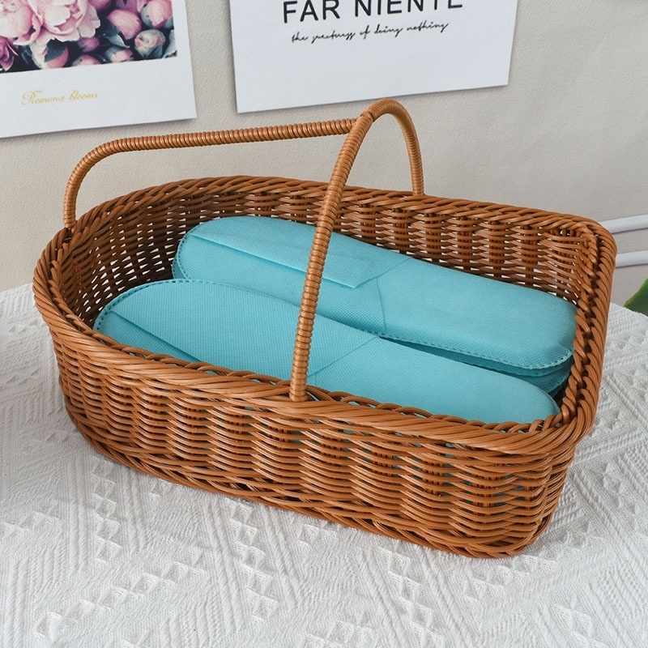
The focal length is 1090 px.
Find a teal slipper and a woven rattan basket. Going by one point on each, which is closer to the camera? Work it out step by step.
Teal slipper: at (331, 351), depth ≈ 63.6 cm
Woven rattan basket: at (313, 420), depth ≈ 55.6 cm
Comparison: 55.6 < 63.6
Closer to the camera: woven rattan basket
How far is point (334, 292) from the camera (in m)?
0.702
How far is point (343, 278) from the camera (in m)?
0.706
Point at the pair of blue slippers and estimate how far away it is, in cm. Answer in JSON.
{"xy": [354, 323], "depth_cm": 68.8}
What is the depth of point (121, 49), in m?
0.795
